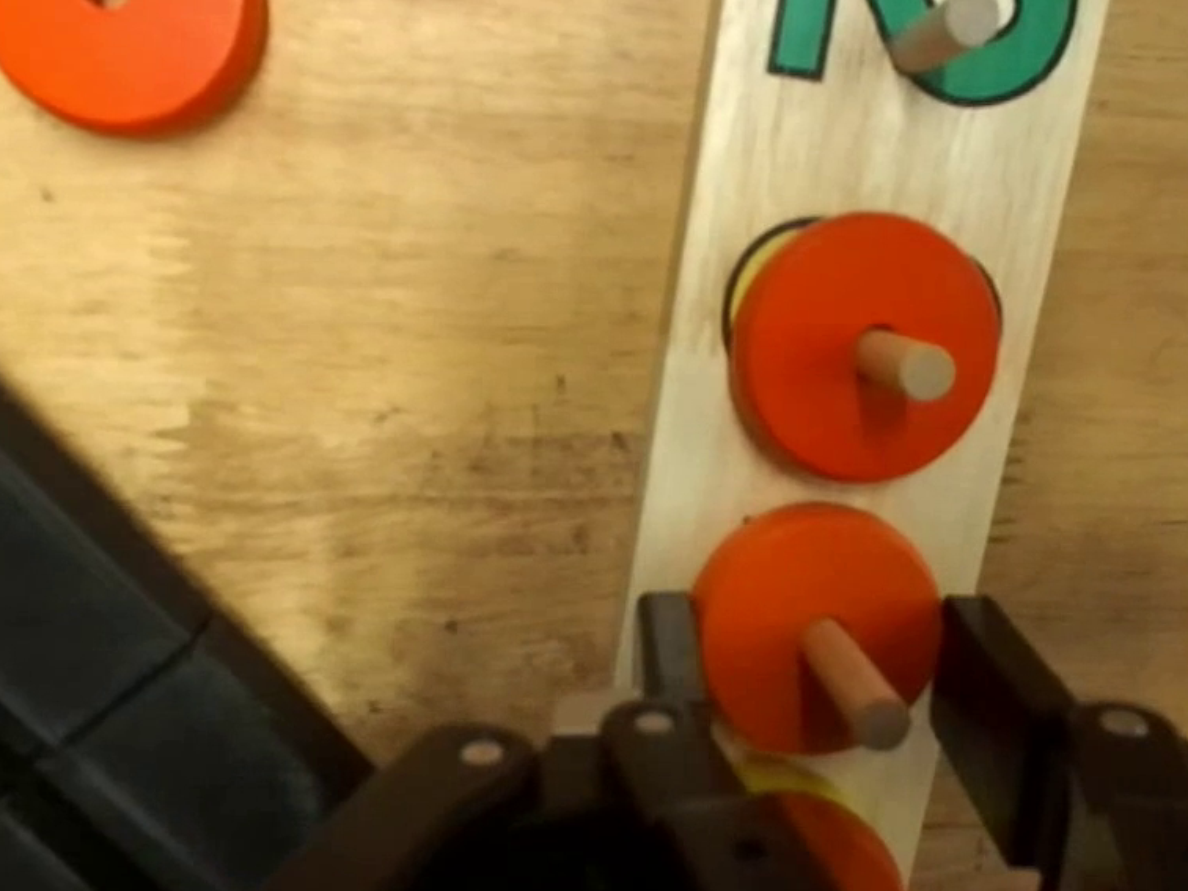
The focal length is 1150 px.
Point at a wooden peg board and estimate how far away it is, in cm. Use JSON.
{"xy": [835, 137], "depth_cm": 16.3}
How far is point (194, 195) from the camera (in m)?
0.165
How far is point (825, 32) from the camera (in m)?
0.159
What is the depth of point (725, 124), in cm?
16.1
